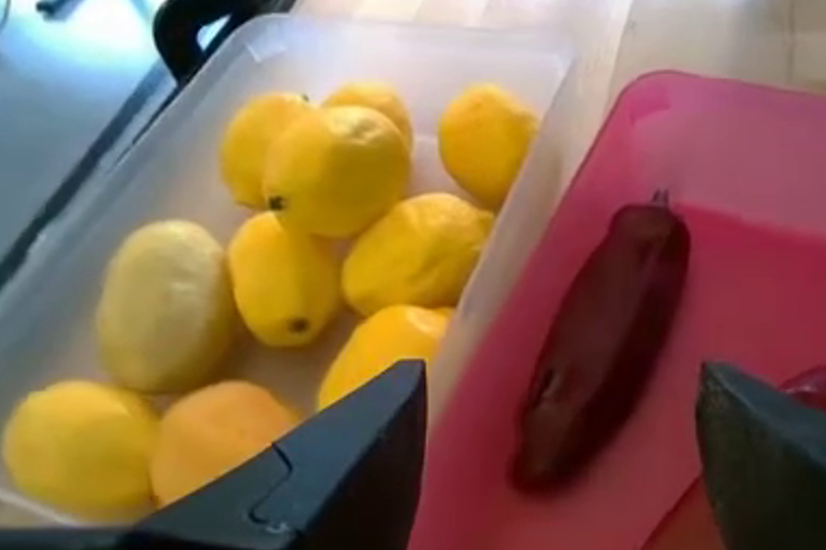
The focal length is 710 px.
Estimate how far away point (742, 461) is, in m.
0.090
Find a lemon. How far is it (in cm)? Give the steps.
Pixel: (79, 427)
Opposite edges: (72, 512), (84, 380)
Span in the image = √((84 - 72)² + (512 - 380)²) = 133 px
Actual span ≈ 4.9 cm
Depth = focal length × actual span / span in the image = 710 × 4.9 / 133 = 26.2 cm
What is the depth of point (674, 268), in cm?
28.2
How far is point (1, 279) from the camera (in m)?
1.615
